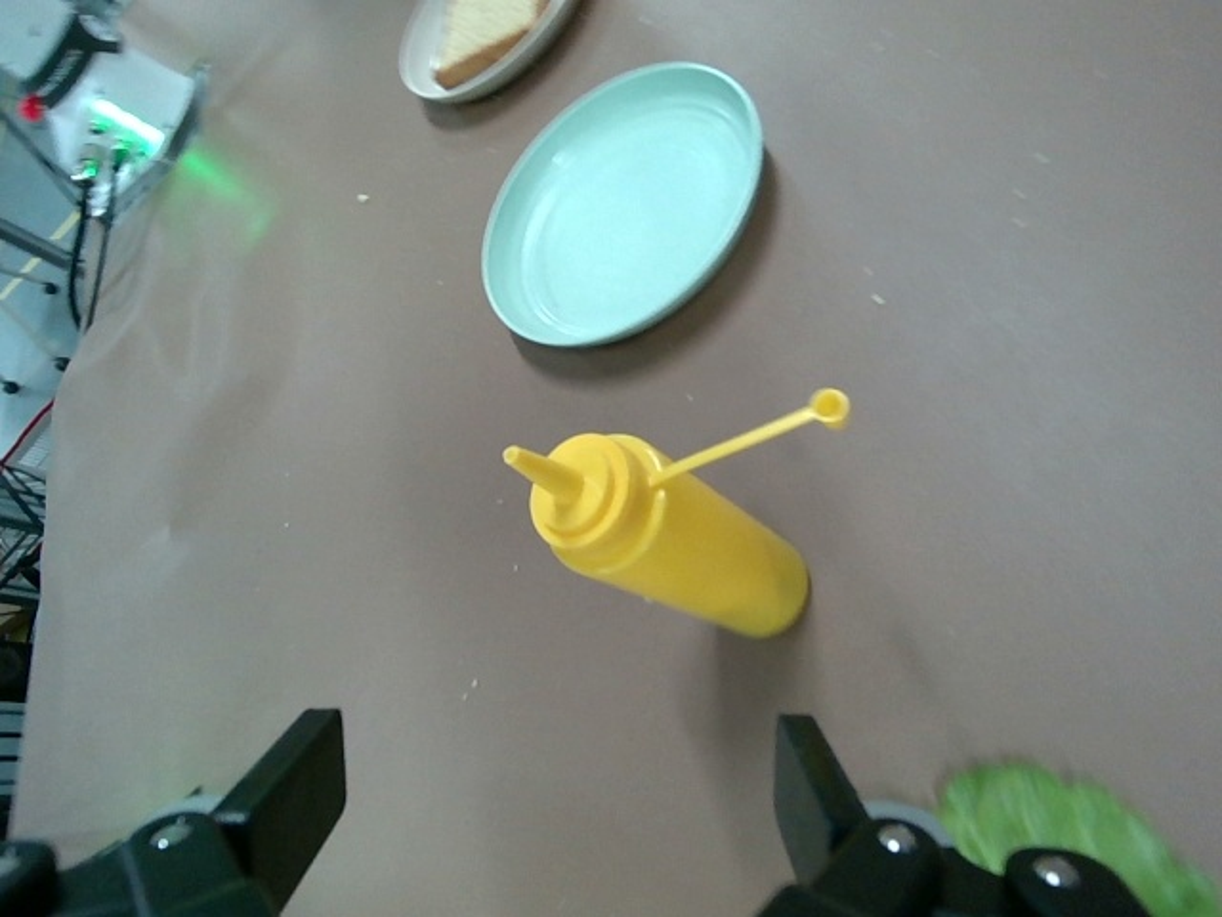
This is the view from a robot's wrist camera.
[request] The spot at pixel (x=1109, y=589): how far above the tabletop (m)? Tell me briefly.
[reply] It's 0.000 m up.
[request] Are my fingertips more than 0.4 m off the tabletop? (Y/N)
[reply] N
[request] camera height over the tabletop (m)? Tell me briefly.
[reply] It's 0.323 m up.
